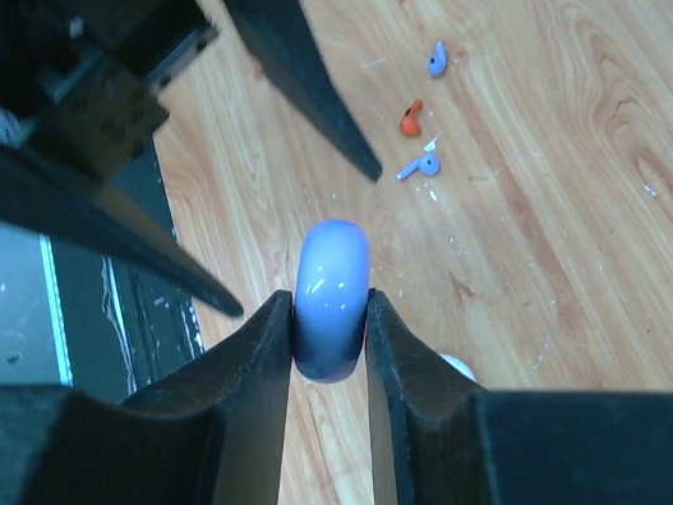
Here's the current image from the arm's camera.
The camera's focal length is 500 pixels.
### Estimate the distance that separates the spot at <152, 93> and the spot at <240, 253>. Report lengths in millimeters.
233

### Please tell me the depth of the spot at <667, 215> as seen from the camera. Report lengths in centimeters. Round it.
33

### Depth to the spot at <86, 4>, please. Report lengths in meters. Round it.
0.13

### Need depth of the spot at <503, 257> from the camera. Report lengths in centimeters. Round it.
36

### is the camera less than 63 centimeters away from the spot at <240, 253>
yes

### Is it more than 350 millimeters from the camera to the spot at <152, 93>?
no

